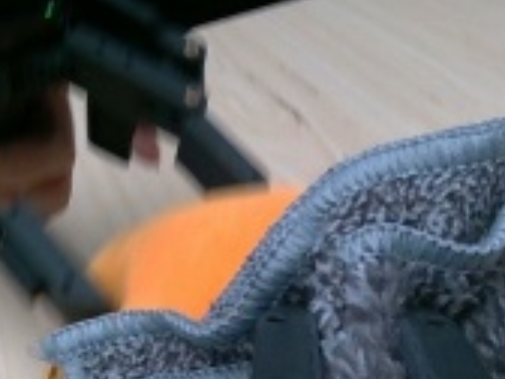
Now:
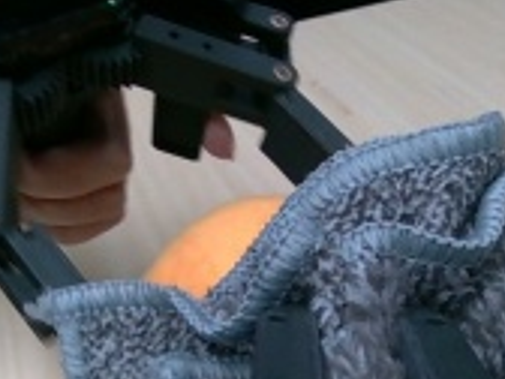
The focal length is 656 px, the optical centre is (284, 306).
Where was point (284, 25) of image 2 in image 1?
moved
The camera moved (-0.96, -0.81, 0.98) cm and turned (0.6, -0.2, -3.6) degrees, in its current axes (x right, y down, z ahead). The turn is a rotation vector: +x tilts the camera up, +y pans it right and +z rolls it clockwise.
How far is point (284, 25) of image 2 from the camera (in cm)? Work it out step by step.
Same point in image 1: it moved, so can't triangulate
Depth ≈ 20.9 cm
